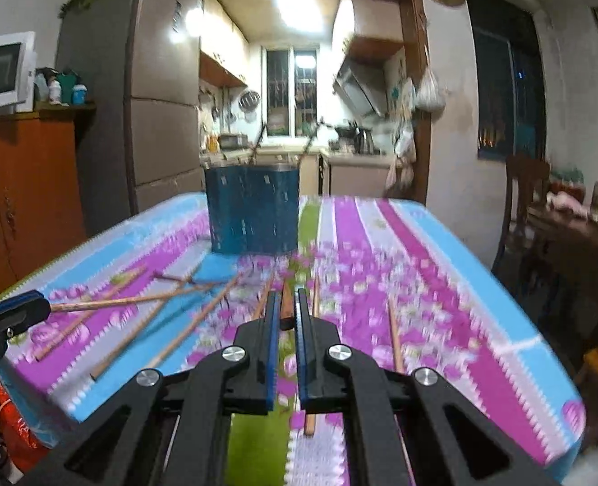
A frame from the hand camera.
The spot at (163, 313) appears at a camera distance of 0.286 metres.
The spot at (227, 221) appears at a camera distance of 0.422 metres.
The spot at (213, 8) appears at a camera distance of 1.718 metres.
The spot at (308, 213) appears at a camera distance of 0.668 metres.
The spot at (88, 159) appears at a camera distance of 0.890 metres.
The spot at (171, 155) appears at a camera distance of 1.121 metres.
